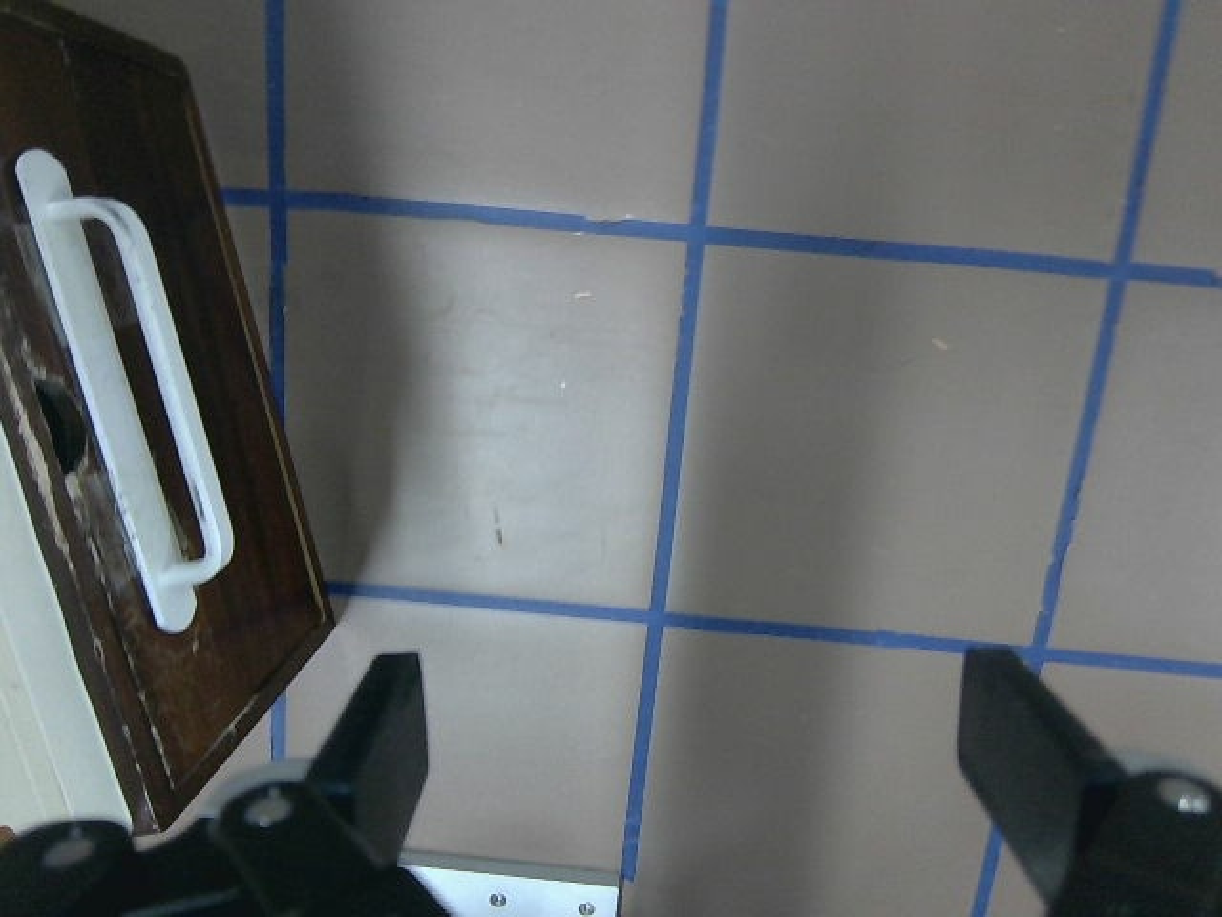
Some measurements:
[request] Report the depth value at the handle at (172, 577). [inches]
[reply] 15
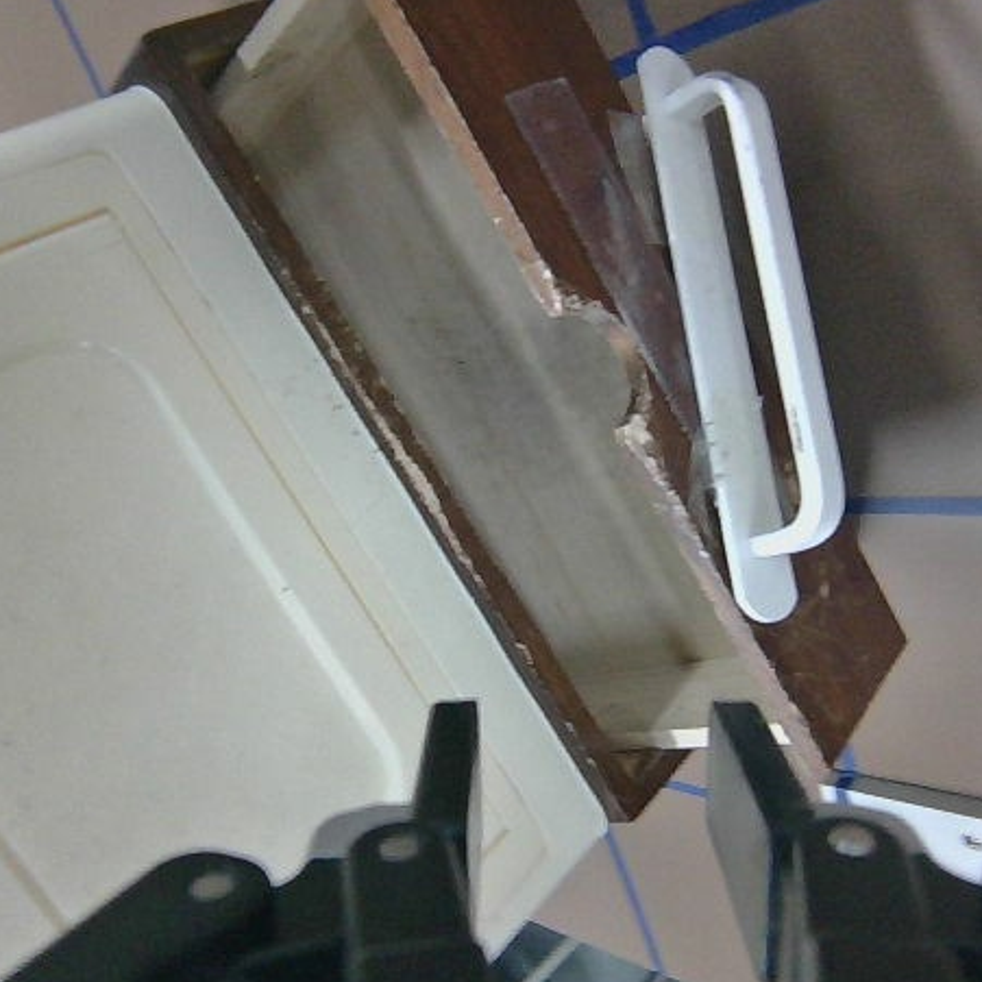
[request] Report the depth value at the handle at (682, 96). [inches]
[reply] 13
